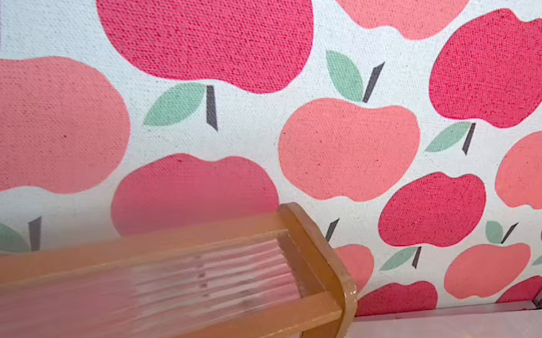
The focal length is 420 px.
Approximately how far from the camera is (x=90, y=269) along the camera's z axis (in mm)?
276

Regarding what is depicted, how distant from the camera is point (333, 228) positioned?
0.582 m

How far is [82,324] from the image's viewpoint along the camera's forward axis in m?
0.247

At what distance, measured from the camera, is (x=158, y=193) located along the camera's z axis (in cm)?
49.7

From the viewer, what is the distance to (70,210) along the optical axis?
48.9 centimetres

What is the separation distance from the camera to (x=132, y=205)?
0.498 m

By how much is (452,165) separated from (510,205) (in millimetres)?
156

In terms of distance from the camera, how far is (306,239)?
0.316 meters

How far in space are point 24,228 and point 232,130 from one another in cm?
23.4

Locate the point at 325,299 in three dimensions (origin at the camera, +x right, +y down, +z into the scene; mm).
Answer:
(38, 86, 284)

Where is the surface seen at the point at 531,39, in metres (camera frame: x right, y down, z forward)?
(0.319, -0.149, 0.495)

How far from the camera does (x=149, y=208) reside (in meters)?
0.505

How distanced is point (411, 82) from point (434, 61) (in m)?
0.034

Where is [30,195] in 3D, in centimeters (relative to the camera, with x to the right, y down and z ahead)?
(-23.0, 3.0, 47.4)

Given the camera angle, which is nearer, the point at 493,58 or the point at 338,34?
the point at 338,34

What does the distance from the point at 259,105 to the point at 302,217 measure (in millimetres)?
169

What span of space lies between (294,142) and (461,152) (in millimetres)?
242

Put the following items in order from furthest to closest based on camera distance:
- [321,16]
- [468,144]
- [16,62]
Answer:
[468,144] → [321,16] → [16,62]

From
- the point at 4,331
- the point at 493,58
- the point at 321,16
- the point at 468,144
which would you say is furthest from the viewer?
the point at 468,144

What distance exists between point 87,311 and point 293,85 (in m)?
0.295

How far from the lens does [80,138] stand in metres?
0.449

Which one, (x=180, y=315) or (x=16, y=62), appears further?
(x=16, y=62)

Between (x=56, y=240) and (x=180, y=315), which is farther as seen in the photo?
(x=56, y=240)
